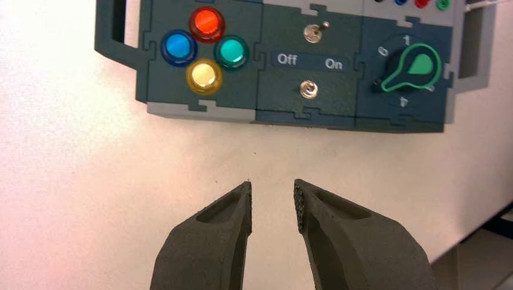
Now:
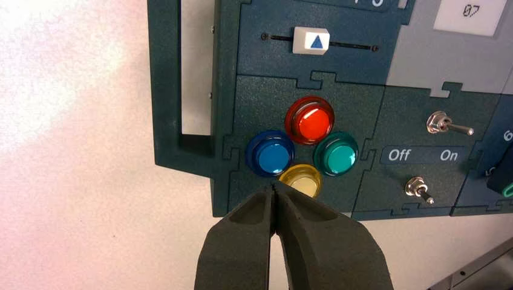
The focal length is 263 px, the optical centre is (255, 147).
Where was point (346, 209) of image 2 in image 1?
[250, 107]
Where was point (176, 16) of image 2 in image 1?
out of view
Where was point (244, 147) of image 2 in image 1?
[159, 41]
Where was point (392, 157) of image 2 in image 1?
[282, 61]
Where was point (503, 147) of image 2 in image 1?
[382, 60]
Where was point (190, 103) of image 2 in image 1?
hidden
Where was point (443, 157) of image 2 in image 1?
[329, 65]
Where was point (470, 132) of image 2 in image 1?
[327, 25]
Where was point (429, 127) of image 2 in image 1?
[307, 36]
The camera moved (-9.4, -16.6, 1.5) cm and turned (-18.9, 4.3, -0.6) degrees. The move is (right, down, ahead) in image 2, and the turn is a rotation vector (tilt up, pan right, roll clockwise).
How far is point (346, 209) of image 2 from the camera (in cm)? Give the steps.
Same point in image 1: (250, 107)
Lens distortion: small
With the camera's turn undone = (250, 107) rotated by (18.9, -4.3, 0.6) degrees = (229, 9)
Shift in y = 9 - 209 = -200 px
Pixels from centre = 9 - 147 = -138 px
Depth = (focal length · move down - pixels from centre · move ahead) / shift = (263 · (-16.6) - (-138) · 1.5) / (-200) = (-4365.8 - (-207)) / (-200) = -4158.8 / (-200) = 20.8 cm
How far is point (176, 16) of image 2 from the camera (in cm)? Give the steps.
Same point in image 1: out of view, so can't triangulate
Estimated depth ≈ 13.5 cm
